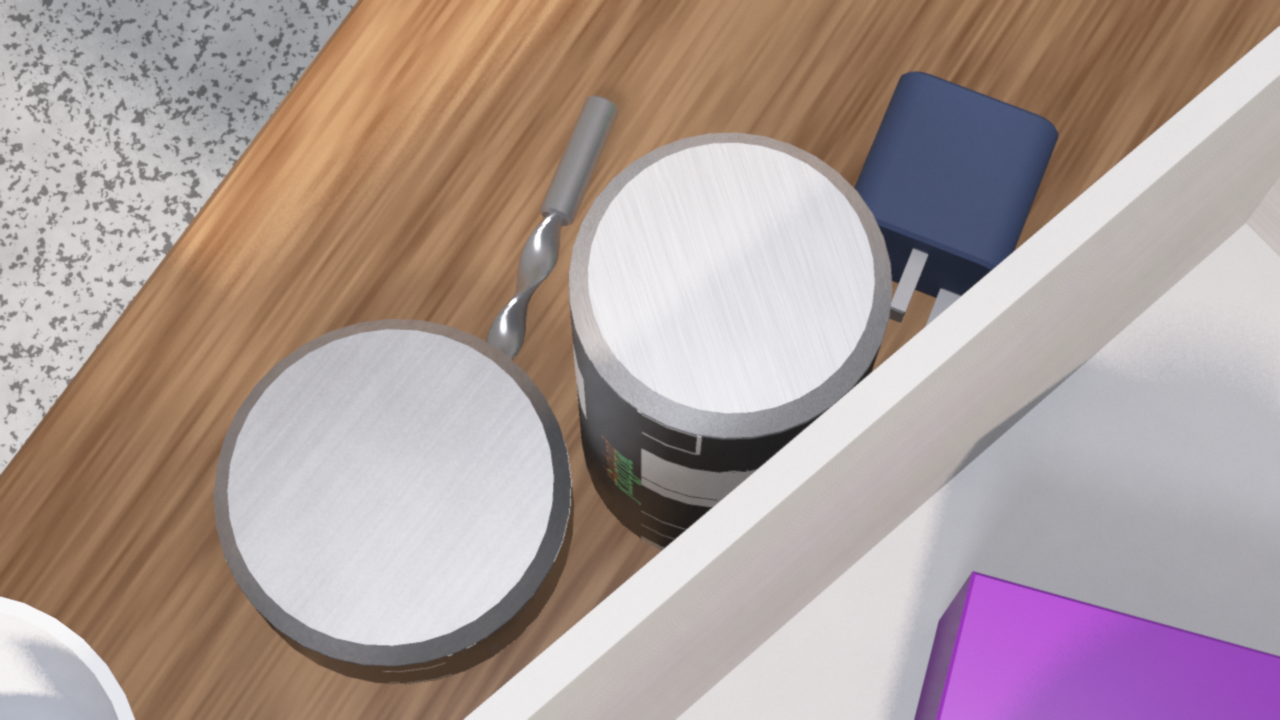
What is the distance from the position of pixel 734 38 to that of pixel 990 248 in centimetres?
10.1

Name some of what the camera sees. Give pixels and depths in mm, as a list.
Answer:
- plug [951, 185]: 553 mm
- can [396, 500]: 529 mm

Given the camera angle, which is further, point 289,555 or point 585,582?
point 585,582

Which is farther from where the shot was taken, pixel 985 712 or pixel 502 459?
pixel 502 459

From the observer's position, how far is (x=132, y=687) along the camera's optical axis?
551mm

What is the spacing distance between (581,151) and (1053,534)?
0.155 metres

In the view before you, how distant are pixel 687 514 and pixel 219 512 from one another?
4.40 inches

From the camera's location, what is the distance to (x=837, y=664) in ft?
1.805

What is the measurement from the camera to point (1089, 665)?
49.0 centimetres

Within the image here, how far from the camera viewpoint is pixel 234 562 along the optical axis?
52.7 centimetres

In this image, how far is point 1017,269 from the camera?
40.4 centimetres

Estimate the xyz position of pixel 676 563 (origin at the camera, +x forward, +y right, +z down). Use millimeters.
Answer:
(387, 6, 35)

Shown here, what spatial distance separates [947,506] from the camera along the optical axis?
1.844ft

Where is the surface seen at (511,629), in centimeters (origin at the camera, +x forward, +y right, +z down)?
(53.6, -3.1, 6.4)

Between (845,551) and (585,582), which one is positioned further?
(585,582)

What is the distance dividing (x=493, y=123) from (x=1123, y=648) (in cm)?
21.9

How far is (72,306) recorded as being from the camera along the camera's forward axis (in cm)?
149.6

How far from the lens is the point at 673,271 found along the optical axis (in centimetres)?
45.4
